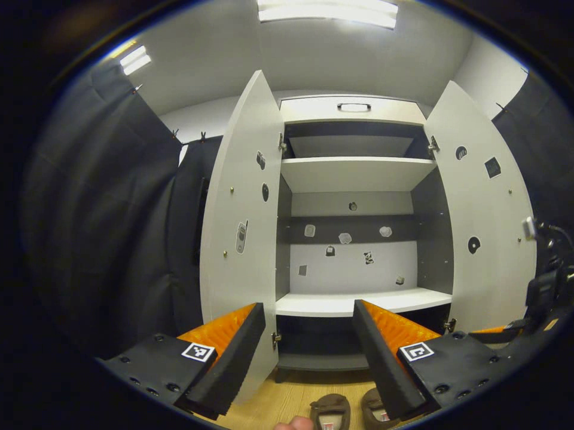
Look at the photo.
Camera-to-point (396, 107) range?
52.5cm.
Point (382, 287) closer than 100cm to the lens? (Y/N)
Y.
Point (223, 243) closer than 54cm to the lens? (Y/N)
Y.
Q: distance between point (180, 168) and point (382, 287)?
137.3cm.
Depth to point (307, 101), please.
63.0cm.
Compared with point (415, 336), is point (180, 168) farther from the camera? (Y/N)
Y.
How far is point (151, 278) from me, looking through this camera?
76.9cm.
